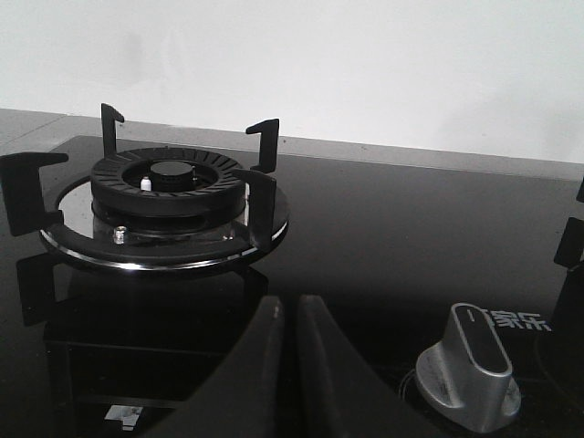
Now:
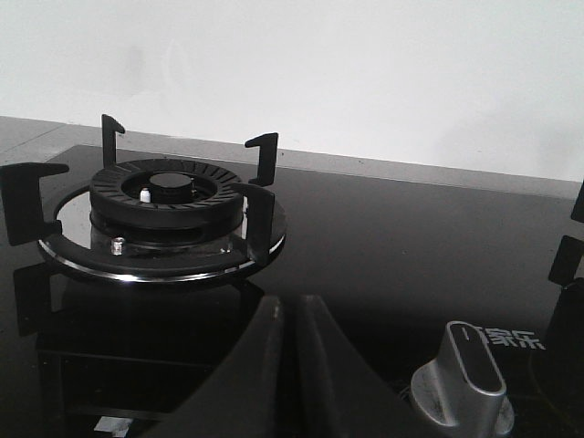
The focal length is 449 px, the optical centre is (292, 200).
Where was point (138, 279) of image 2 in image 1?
[141, 267]
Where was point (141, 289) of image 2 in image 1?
[145, 277]
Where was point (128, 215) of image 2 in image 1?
[129, 204]
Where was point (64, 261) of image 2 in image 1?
[66, 251]
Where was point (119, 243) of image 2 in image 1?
[121, 231]
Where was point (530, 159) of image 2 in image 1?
[535, 141]
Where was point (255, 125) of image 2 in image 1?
[256, 112]
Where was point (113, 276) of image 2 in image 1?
[116, 265]
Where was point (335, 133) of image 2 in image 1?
[337, 119]
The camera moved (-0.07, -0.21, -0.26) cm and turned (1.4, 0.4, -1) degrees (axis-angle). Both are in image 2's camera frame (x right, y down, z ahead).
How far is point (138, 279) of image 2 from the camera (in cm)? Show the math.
In image 1: (141, 267)
Lens distortion: small
With the camera's turn undone = (141, 267) rotated by (-1.4, -0.4, 1) degrees = (136, 276)
Disparity in y = 276 - 279 = -3 px, too small to triangulate
Depth by eye ~ 26.7 cm
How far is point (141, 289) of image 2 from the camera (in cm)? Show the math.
In image 1: (145, 277)
Lens distortion: small
With the camera's turn undone = (145, 277) rotated by (-1.4, -0.4, 1) degrees = (139, 286)
Disparity in y = 286 - 289 = -3 px, too small to triangulate
Depth by eye ~ 26.6 cm
